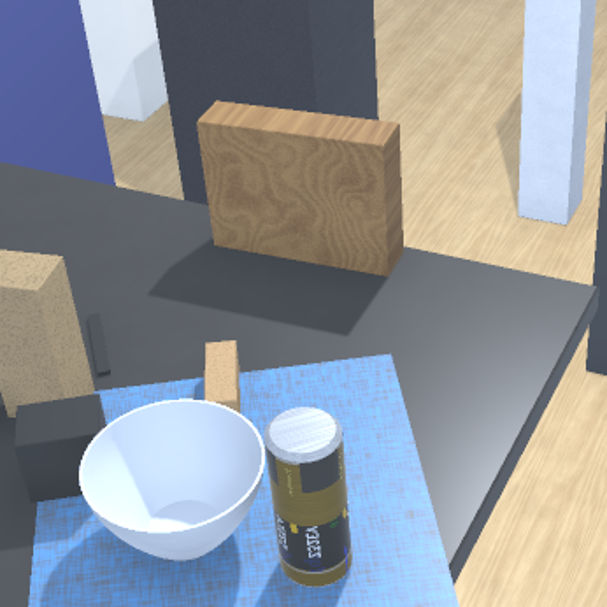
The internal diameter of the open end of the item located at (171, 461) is 5 inches.
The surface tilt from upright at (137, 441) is 23°.
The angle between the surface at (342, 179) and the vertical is 0°.
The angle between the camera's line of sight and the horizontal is 37°.
